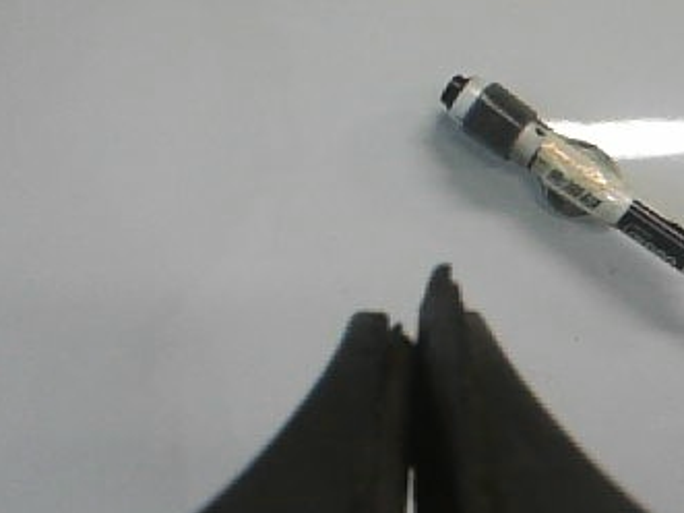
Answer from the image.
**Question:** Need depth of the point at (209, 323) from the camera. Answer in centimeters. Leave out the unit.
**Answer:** 40.8

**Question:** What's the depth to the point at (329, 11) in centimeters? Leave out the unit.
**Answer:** 39.8

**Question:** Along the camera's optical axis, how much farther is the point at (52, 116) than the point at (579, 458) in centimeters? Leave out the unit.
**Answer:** 32.1

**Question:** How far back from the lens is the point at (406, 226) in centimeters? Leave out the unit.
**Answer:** 39.8

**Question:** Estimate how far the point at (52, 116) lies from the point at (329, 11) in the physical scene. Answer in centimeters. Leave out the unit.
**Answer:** 11.8

